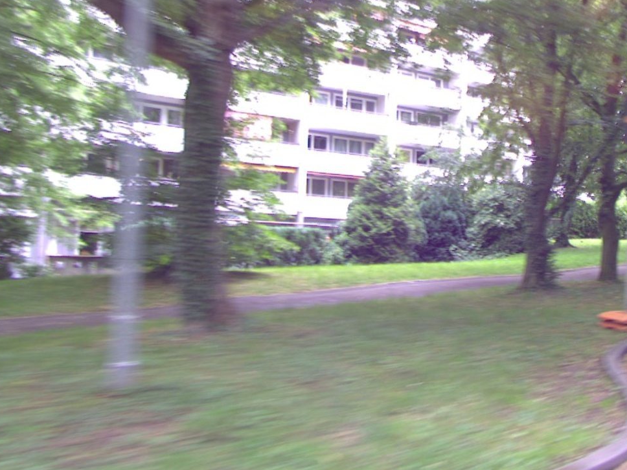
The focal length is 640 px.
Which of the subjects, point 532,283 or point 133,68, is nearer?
point 133,68

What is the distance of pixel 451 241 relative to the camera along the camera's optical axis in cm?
3104

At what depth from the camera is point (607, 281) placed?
46.8ft

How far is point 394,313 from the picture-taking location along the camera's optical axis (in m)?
9.09

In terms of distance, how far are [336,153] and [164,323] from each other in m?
30.6

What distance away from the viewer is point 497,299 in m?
11.3

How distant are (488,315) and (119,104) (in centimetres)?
1470

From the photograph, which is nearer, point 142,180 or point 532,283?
point 142,180

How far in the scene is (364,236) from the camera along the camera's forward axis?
1061 inches

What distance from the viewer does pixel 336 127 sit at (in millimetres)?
38949

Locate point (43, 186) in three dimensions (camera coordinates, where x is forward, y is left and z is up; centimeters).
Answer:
(2118, 839, 151)

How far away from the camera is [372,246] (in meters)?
26.8

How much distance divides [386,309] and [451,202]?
23.3m

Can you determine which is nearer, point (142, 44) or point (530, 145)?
point (142, 44)

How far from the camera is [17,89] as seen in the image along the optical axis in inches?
672

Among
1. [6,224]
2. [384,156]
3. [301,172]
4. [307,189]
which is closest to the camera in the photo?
[6,224]

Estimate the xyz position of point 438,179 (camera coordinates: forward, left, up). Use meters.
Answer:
(35.01, -6.97, 2.99)

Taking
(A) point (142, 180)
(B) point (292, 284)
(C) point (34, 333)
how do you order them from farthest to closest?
(B) point (292, 284) → (C) point (34, 333) → (A) point (142, 180)

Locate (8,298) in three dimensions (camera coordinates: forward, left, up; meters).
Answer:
(12.51, 5.55, -1.12)

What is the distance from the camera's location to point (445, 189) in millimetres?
35701

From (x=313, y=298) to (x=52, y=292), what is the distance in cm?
500

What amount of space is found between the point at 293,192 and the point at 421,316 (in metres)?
27.8

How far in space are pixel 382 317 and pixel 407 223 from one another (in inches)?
734
